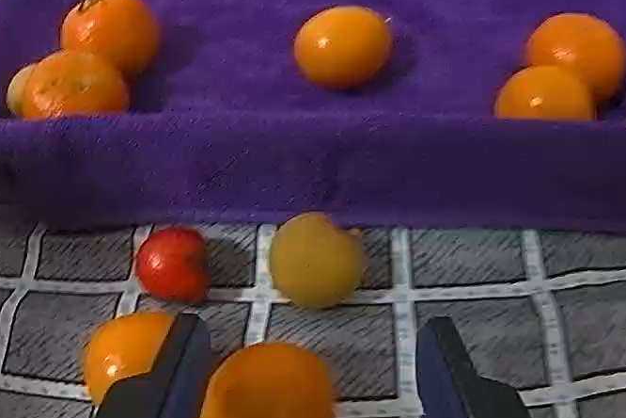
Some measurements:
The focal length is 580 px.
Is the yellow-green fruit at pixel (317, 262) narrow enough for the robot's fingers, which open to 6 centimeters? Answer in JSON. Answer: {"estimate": true}
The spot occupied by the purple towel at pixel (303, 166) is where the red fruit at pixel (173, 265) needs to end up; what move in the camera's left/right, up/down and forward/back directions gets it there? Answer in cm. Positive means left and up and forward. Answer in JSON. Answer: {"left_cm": -3.7, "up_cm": 2.9, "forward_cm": 1.1}
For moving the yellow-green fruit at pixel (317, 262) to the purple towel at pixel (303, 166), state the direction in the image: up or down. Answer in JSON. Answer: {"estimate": "up"}
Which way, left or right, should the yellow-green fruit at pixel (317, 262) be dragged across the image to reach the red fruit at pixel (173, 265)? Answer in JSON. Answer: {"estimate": "left"}
